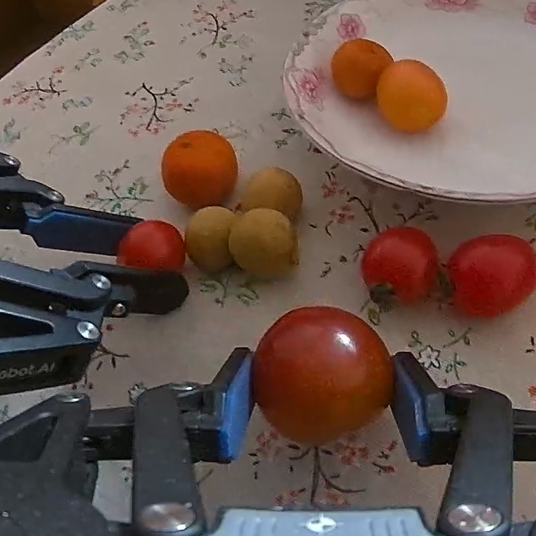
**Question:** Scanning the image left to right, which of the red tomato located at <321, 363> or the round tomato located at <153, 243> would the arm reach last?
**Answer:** the red tomato

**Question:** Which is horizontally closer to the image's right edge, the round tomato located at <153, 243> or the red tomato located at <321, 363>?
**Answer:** the red tomato

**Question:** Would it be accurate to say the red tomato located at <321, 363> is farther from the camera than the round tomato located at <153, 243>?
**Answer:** no

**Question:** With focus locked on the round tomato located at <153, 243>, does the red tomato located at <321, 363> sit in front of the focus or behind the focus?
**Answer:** in front of the focus

